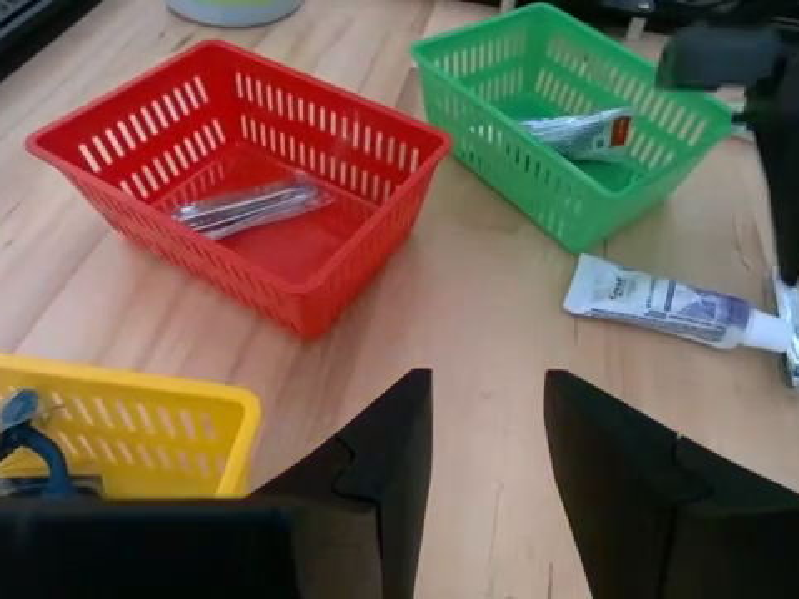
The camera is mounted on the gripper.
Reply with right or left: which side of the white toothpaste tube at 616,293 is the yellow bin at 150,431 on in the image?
Left

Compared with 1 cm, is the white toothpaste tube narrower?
No

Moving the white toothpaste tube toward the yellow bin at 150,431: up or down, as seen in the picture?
Down

